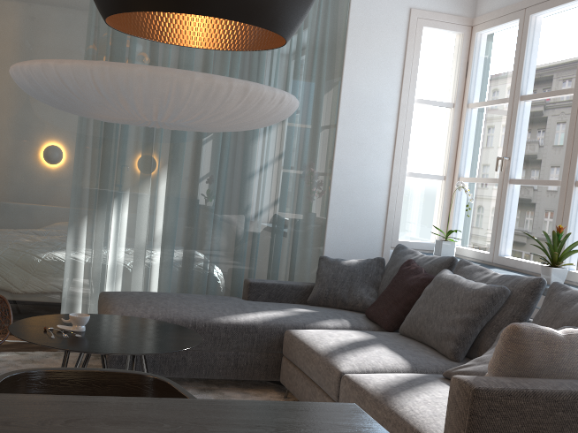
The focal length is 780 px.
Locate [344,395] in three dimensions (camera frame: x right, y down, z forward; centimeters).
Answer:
(24, 77, 334)

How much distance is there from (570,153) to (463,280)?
106 centimetres

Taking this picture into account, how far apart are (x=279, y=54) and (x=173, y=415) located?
13.4 feet

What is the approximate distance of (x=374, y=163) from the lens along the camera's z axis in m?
5.68

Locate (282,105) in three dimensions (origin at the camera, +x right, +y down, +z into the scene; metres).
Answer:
(-0.03, -0.53, 3.82)

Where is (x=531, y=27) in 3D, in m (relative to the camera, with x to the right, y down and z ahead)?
(6.55, -5.08, 21.70)

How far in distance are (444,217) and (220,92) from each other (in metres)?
2.82

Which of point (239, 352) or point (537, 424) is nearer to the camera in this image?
point (537, 424)

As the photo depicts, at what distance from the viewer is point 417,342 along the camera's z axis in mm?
4145

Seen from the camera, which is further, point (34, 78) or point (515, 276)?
point (515, 276)

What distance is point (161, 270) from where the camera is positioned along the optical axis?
5.31 meters

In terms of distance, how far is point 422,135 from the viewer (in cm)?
3324

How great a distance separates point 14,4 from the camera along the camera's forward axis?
496 cm

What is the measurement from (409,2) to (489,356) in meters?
3.17

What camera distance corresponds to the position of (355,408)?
187 centimetres

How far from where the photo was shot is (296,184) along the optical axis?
18.1 ft

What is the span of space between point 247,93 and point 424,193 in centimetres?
3032

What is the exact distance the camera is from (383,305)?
462cm

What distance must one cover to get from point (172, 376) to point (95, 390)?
7.43ft

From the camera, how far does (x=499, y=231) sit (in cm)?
516

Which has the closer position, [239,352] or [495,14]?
[239,352]

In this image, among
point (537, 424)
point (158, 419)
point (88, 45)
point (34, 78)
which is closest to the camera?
point (158, 419)

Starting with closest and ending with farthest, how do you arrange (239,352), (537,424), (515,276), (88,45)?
(537,424) < (515,276) < (239,352) < (88,45)
